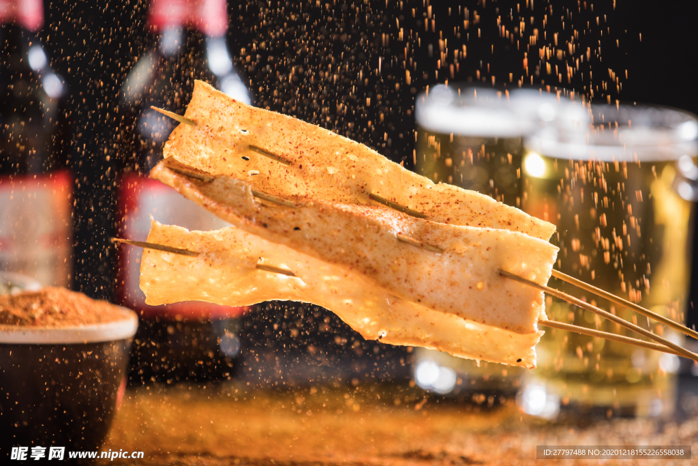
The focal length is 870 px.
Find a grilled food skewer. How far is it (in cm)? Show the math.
Pixel: (510, 275)
Opposite edges: (120, 241), (694, 355)
Size in the image = √((694 - 120)² + (355 - 241)²) = 585 px
Physical size ≈ 24.0 cm
Distance = focal length · physical size / size in the image = 870 · 24.0 / 585 = 35.7 cm
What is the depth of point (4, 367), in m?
0.426
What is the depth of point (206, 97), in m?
0.405
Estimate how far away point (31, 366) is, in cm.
42.7
